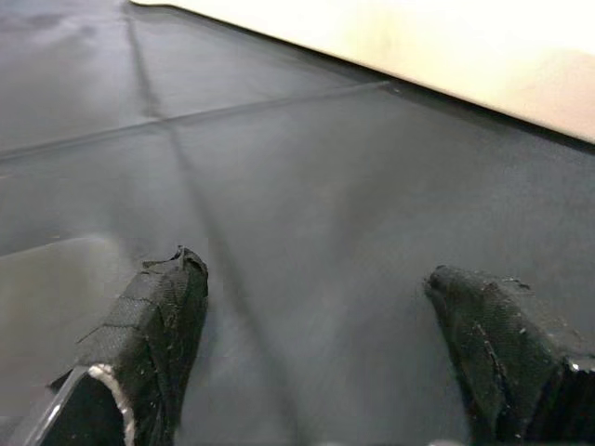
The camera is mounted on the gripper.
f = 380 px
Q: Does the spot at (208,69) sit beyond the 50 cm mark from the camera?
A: no
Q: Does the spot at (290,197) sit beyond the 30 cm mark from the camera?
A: no
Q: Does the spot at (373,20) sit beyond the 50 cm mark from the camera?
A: no
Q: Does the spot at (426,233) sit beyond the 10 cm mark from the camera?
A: yes
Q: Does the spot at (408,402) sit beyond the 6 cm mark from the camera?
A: yes
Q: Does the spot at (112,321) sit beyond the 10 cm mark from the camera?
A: no
